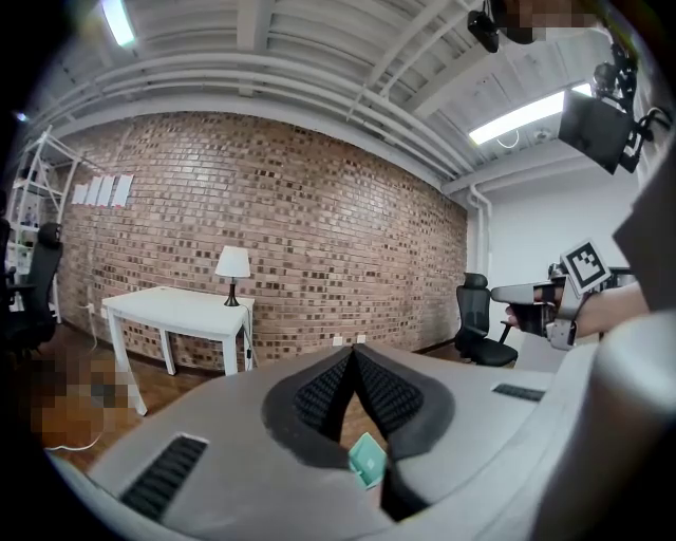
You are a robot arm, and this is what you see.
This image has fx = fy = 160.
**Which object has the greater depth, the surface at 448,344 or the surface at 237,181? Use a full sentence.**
Comparing how far the surface at 448,344 and the surface at 237,181 are from the camera, the farther is the surface at 448,344.

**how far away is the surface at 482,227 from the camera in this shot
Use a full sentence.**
The surface at 482,227 is at a depth of 6.0 feet.

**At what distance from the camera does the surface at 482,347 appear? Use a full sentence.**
The distance from the camera to the surface at 482,347 is 3.4 feet.

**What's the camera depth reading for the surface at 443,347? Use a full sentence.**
The range from the camera to the surface at 443,347 is 6.5 feet.

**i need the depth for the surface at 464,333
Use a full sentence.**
The picture puts the surface at 464,333 at a depth of 3.9 feet.

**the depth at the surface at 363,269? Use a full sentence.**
The camera depth at the surface at 363,269 is 4.8 feet.

